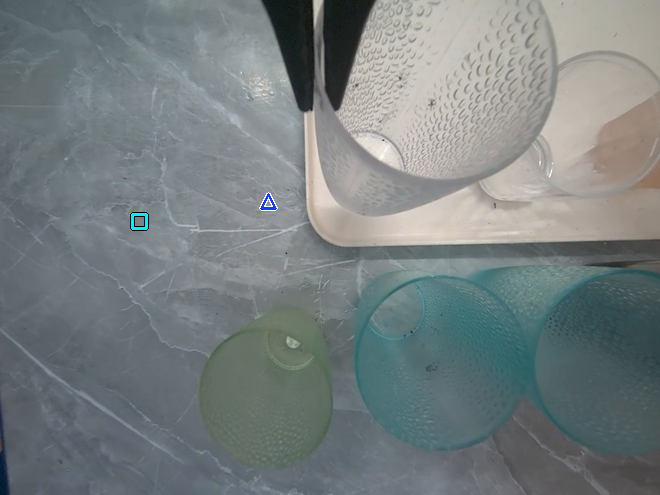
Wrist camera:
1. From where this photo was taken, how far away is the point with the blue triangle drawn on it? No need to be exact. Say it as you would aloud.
Twenty-five centimetres
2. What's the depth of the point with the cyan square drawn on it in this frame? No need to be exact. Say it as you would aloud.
Twenty-five centimetres
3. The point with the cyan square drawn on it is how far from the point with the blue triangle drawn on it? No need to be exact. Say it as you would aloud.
Thirteen centimetres
